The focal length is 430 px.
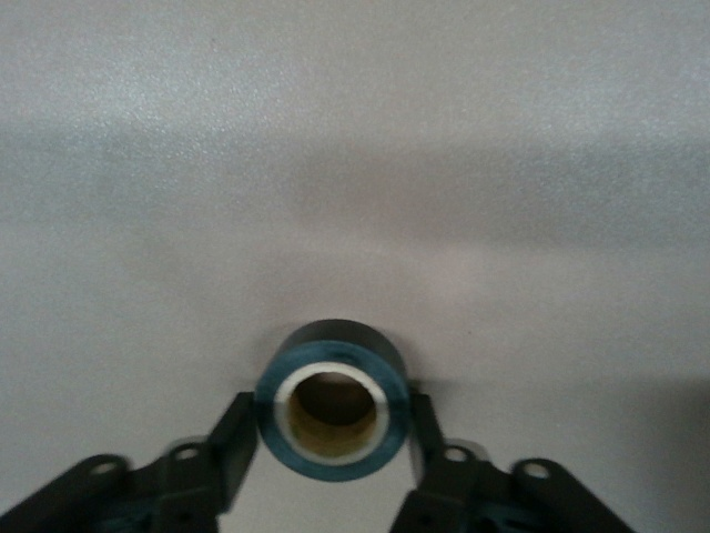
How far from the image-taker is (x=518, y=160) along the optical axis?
0.423 feet

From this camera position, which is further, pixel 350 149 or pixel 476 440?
pixel 476 440

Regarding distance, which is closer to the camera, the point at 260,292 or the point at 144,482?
the point at 144,482

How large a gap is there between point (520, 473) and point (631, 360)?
6.7cm

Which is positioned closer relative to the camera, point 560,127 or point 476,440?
point 560,127

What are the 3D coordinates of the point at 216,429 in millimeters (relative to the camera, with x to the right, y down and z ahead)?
(-43, 48, 131)

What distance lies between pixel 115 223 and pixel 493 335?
0.436 ft

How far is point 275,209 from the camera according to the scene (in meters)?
0.139

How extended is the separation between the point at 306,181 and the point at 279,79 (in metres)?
0.031

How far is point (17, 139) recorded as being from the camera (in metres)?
0.139

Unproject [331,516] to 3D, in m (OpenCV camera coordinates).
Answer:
(-0.011, 0.098, 0.171)

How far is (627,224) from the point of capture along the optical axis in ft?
0.432

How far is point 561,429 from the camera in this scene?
0.152 meters

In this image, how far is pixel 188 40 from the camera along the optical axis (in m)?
0.127

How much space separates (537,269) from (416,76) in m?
0.070

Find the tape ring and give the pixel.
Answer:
(331, 413)

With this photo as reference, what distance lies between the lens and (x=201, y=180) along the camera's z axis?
0.453 ft

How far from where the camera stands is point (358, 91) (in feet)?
0.418
